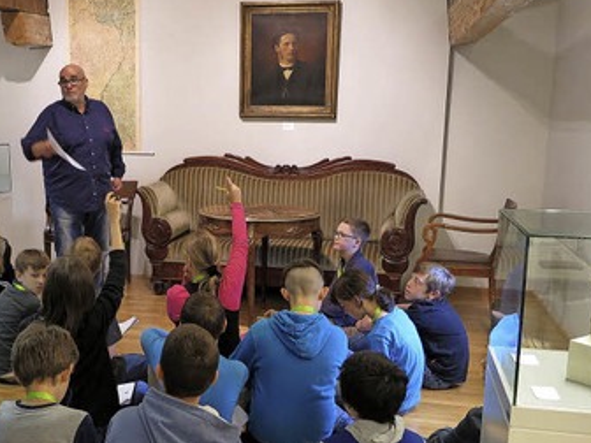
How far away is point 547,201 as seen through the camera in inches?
249

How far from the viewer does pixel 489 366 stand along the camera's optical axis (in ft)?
7.35

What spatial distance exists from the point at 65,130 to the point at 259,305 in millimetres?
2009

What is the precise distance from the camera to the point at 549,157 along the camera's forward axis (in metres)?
6.40

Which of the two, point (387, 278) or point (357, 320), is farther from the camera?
point (387, 278)

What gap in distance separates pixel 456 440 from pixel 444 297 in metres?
1.56

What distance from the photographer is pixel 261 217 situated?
5.19 meters

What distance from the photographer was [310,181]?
21.1 feet

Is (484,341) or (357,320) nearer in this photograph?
(357,320)

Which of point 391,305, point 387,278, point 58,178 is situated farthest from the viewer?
point 387,278

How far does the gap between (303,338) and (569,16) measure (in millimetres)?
4246

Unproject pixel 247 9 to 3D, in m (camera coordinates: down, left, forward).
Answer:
(-1.85, 0.43, 6.38)

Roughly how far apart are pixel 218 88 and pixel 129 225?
1478 millimetres

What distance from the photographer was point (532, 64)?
6404mm

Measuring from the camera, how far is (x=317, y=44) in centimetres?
639

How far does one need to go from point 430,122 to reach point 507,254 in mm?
4272

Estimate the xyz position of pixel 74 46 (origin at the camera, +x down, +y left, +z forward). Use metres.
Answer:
(-1.62, 2.03, 6.49)

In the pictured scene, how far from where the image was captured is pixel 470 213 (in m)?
6.58

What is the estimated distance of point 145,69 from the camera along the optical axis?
653cm

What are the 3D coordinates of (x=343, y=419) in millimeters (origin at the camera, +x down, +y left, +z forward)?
(827, -196, 3073)

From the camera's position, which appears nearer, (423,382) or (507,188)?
(423,382)

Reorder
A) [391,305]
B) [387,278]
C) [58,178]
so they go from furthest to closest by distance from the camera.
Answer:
1. [387,278]
2. [58,178]
3. [391,305]

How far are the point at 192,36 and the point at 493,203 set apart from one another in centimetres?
301
